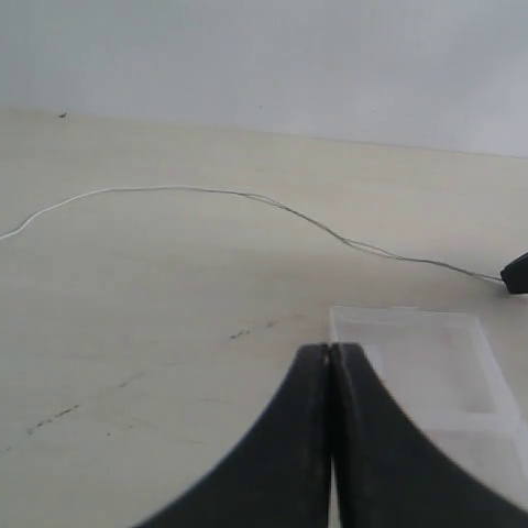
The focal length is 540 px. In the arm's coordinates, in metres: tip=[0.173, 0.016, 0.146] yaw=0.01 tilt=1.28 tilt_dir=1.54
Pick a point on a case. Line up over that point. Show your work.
Case: pixel (436, 363)
Where the gripper would land: below the picture
Gap right in the picture: about 0.105 m
Gap up in the picture: about 0.172 m
Picture right, in the arm's axes = (cos(yaw), sin(yaw)) = (cos(0.01), sin(0.01)) = (1.000, 0.010)
Picture up, in the arm's axes = (-sin(yaw), cos(yaw)) = (-0.010, 1.000)
Move = gap right * picture right + gap up * picture up = 0.105 * (1.000, 0.010) + 0.172 * (-0.010, 1.000) = (0.103, 0.173) m
New position = tip + move = (0.173, 0.016) + (0.103, 0.173) = (0.276, 0.189) m
Length of the move = sqrt(0.103^2 + 0.173^2) = 0.201 m
Lined up to begin with (within 0.02 m)? 0.201 >= 0.02, so no
